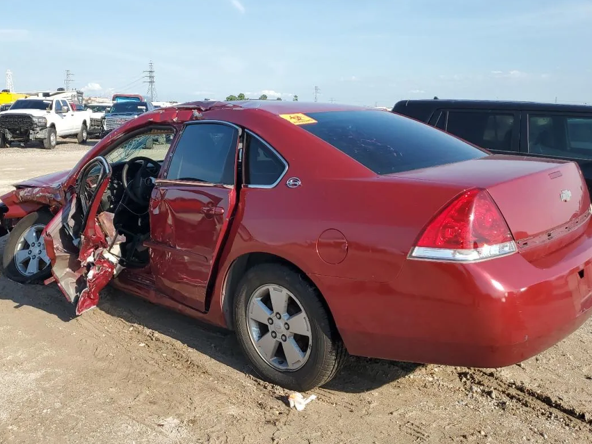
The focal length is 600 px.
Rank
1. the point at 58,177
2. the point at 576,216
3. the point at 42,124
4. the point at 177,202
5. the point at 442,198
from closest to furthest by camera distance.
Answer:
1. the point at 442,198
2. the point at 576,216
3. the point at 177,202
4. the point at 58,177
5. the point at 42,124

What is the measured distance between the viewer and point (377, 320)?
9.56ft

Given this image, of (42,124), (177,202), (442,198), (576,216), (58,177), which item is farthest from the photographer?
(42,124)

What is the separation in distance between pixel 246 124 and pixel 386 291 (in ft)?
4.86

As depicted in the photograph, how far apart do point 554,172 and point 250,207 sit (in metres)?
1.69

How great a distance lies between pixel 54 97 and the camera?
25.0 meters

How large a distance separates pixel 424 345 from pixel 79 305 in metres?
2.56

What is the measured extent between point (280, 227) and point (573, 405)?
185cm

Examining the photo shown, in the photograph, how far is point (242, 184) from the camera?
11.8 feet

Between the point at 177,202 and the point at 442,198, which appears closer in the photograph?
the point at 442,198

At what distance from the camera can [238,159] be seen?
3681 millimetres

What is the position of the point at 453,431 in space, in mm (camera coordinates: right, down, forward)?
(795, 1053, 3048)

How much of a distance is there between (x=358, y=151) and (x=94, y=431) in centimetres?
204

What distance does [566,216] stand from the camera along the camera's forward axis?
10.5 ft

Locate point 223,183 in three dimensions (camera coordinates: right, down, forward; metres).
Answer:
(-0.45, -0.24, 3.70)

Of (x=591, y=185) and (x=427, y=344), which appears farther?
(x=591, y=185)

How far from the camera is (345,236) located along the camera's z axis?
2960 mm

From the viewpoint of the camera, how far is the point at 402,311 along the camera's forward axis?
2828 mm

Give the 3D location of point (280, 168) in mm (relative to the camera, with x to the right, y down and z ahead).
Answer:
(-87, -306, 3424)

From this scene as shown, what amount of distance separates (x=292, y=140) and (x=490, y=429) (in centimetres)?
185

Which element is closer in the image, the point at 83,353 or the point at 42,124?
the point at 83,353

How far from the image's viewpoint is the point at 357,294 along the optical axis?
2.94 meters

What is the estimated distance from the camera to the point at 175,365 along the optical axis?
3.87 meters
